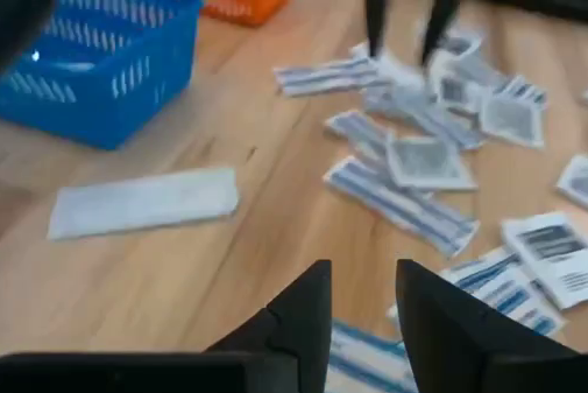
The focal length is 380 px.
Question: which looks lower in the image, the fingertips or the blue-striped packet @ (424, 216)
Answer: The fingertips.

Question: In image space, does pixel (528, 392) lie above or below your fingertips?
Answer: Below.

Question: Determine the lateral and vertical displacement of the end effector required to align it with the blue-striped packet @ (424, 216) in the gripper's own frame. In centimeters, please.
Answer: Right: 4 centimeters and down: 2 centimeters.

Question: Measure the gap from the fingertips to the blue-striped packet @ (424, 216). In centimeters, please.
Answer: Approximately 12 centimeters.

